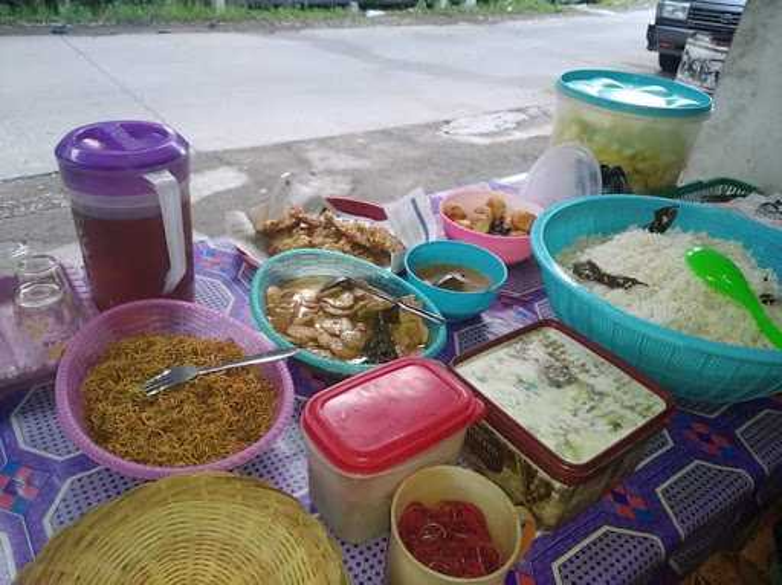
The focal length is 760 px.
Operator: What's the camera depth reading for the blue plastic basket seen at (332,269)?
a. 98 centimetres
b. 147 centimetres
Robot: a.
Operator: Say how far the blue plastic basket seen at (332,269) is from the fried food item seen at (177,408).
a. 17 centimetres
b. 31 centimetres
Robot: b.
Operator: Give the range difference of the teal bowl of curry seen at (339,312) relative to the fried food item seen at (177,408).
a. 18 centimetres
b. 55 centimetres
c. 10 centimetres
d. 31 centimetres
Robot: a.
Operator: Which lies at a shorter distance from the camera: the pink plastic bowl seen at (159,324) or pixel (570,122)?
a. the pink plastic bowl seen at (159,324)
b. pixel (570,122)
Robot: a.
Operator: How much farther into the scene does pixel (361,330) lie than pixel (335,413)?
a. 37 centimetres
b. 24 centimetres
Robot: b.
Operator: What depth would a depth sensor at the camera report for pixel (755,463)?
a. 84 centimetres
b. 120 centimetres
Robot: a.
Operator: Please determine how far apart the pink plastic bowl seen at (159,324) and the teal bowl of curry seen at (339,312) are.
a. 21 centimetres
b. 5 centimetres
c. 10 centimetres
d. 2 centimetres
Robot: a.
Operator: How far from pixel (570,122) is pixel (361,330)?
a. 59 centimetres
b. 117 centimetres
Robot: a.
